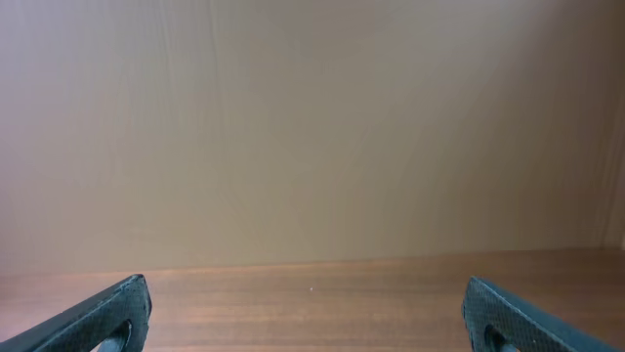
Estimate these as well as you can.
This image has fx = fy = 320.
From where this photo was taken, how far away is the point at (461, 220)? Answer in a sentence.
The point at (461, 220) sits about 62.6 centimetres away.
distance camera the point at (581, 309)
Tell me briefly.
Looks like 46.9 centimetres.
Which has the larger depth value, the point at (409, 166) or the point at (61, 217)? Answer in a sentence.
I think the point at (61, 217).
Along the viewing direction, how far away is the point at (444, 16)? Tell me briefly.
51.8 centimetres from the camera.
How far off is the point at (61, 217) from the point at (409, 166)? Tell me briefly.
76.1 centimetres
